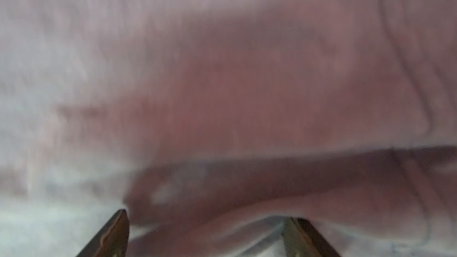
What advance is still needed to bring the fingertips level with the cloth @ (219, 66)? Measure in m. 0.020 m
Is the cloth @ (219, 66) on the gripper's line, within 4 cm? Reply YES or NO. NO
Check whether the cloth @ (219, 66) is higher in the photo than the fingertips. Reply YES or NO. YES
